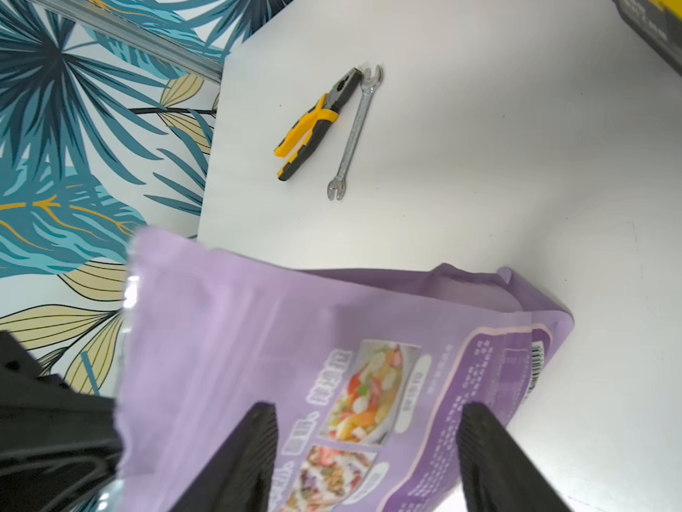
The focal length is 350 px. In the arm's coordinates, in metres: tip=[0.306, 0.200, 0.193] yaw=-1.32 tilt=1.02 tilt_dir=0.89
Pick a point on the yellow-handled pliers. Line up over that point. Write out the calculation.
Yellow-handled pliers: at (316, 122)
Going straight down, the gripper lands at: (569, 372)
Offset right in the image ≈ -0.242 m
Offset up in the image ≈ 0.255 m
Image right, in the arm's axes = (cos(yaw), sin(yaw)) = (cos(-1.32), sin(-1.32)) = (0.248, -0.969)
Image up, in the arm's axes = (-sin(yaw), cos(yaw)) = (0.969, 0.248)
Move = offset right · image right + offset up · image up = -0.242 · (0.248, -0.969) + 0.255 · (0.969, 0.248) = (0.187, 0.298) m
New position = tip + move = (0.306, 0.200) + (0.187, 0.298) = (0.493, 0.498) m
Distance to move = √(0.187² + 0.298²) = 0.352 m
Lined up already (within 0.02 m)? 0.352 ≥ 0.02, so no
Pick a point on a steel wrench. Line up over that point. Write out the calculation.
Steel wrench: at (357, 130)
Going straight down, the gripper lands at: (569, 372)
Offset right in the image ≈ -0.185 m
Offset up in the image ≈ 0.229 m
Image right, in the arm's axes = (cos(yaw), sin(yaw)) = (cos(-1.32), sin(-1.32)) = (0.248, -0.969)
Image up, in the arm's axes = (-sin(yaw), cos(yaw)) = (0.969, 0.248)
Move = offset right · image right + offset up · image up = -0.185 · (0.248, -0.969) + 0.229 · (0.969, 0.248) = (0.176, 0.236) m
New position = tip + move = (0.306, 0.200) + (0.176, 0.236) = (0.482, 0.436) m
Distance to move = √(0.176² + 0.236²) = 0.294 m
Lined up already (within 0.02 m)? 0.294 ≥ 0.02, so no
